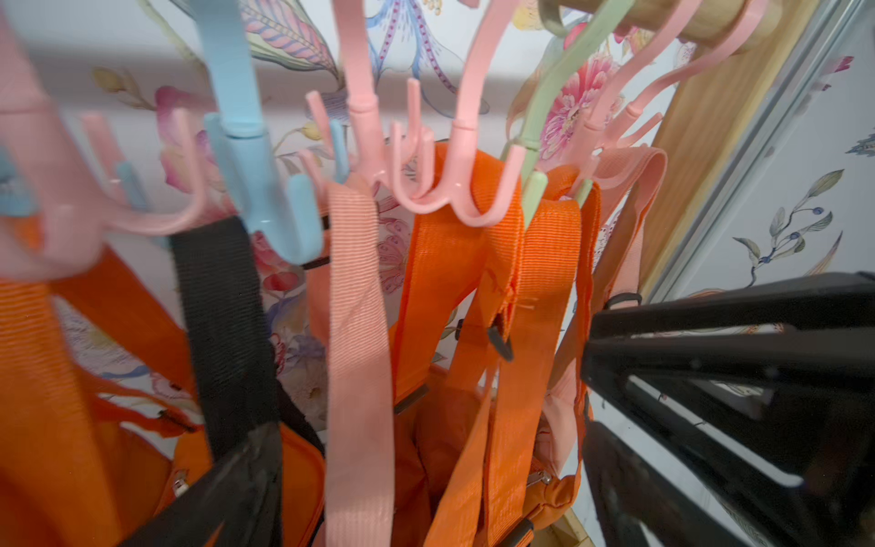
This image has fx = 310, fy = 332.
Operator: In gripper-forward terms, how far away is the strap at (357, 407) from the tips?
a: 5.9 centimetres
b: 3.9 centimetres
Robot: b
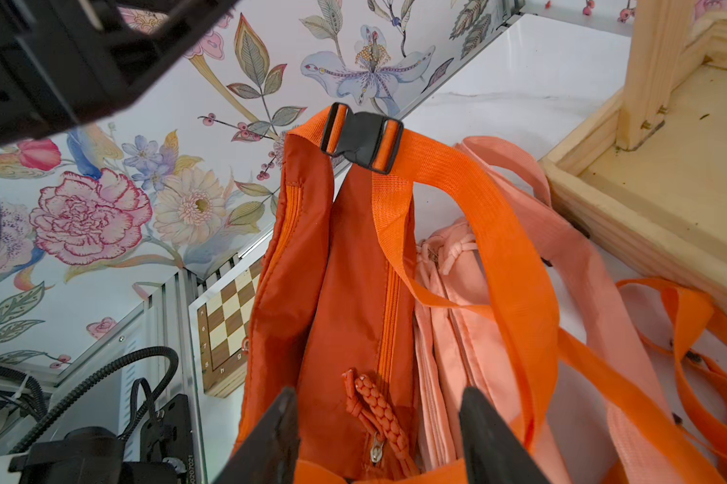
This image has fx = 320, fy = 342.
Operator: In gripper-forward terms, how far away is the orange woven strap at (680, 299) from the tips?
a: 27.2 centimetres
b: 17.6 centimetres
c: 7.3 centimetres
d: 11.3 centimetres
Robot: d
